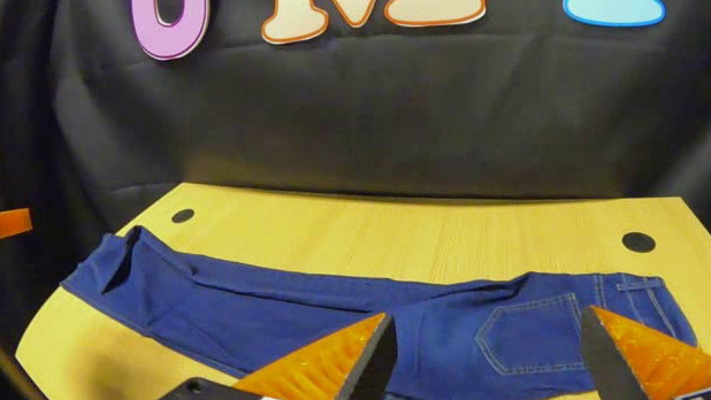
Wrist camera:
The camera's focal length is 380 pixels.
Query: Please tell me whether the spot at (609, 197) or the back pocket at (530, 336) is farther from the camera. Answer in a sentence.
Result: From the camera's viewpoint, the farther of the spot at (609, 197) and the back pocket at (530, 336) is the spot at (609, 197).
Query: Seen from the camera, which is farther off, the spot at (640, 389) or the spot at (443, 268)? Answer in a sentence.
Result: Comparing the spot at (640, 389) with the spot at (443, 268), the object at greater depth is the spot at (443, 268).
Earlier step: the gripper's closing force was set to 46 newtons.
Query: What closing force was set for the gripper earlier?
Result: 46 newtons
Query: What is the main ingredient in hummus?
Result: Chickpeas
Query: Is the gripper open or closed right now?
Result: It is open.
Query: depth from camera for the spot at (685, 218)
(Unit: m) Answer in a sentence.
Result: The spot at (685, 218) lies at roughly 0.432m from the camera.
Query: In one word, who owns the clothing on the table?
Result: Unknown
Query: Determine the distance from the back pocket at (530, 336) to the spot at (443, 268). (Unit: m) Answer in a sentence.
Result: The spot at (443, 268) lies at a distance from the back pocket at (530, 336) of about 0.169m.
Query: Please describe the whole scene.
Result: A pair of blue jeans lies folded lengthwise across a light wood tabletop, with two dark round spots on the table behind it. Black fabric hangs at the back with colorful letter-like cutouts on it, and orange-and-black gripper fingers reach in from the bottom.
